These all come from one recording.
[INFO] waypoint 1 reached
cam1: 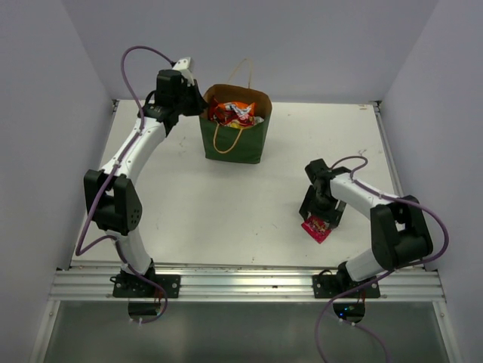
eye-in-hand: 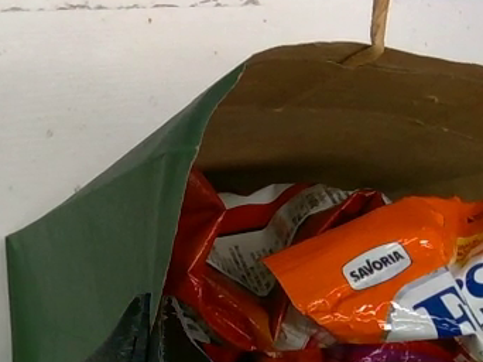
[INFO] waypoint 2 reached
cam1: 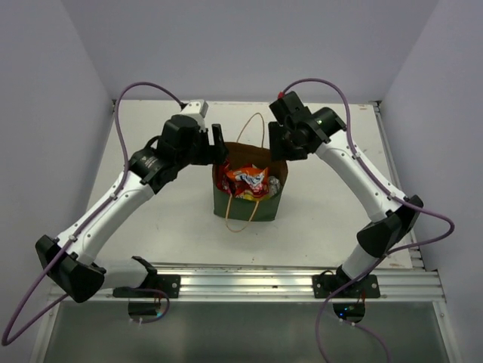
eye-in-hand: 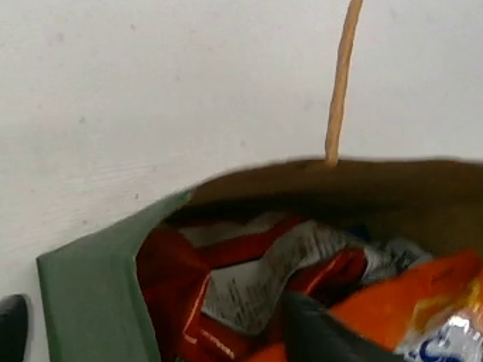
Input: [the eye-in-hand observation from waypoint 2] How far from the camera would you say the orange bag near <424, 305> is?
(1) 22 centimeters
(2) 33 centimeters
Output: (1) 22 centimeters
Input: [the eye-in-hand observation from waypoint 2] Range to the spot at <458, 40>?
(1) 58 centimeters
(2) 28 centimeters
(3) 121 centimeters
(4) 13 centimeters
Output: (1) 58 centimeters
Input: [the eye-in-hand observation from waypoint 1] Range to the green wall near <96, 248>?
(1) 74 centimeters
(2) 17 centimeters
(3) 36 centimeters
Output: (2) 17 centimeters
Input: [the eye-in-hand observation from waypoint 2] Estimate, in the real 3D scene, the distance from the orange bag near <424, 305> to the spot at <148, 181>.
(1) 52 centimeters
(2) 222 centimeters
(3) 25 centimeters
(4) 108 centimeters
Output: (3) 25 centimeters
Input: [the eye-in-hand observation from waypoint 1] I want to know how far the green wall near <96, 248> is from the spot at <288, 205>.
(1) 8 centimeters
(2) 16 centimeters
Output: (1) 8 centimeters
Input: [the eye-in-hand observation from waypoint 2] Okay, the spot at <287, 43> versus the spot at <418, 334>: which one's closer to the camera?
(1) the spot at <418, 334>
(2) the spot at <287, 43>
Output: (1) the spot at <418, 334>
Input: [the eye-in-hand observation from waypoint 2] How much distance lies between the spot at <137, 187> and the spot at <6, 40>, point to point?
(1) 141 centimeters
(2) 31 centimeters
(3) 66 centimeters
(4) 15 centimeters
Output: (4) 15 centimeters
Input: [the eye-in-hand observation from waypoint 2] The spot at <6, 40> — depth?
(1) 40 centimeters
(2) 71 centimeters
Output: (1) 40 centimeters
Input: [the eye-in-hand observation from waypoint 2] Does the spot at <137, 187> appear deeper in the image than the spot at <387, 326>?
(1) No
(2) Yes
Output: (2) Yes
